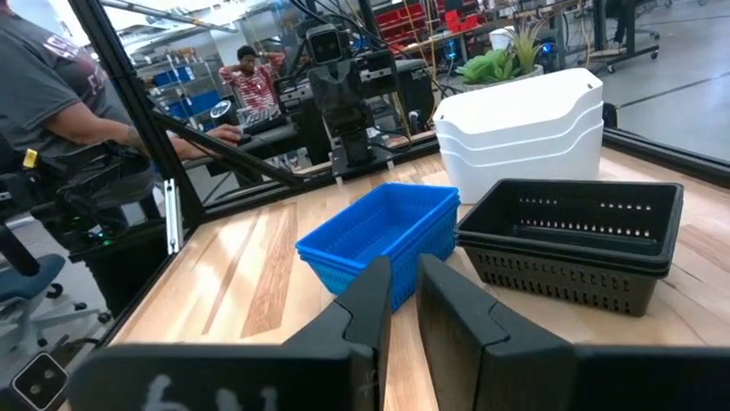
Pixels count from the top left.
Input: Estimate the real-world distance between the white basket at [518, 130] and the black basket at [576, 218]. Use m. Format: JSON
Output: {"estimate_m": 0.137}
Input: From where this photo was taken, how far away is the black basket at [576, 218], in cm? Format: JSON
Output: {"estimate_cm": 36.4}
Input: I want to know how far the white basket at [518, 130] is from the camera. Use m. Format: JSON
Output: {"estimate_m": 0.450}
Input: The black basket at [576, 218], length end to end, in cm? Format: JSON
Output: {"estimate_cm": 16.3}
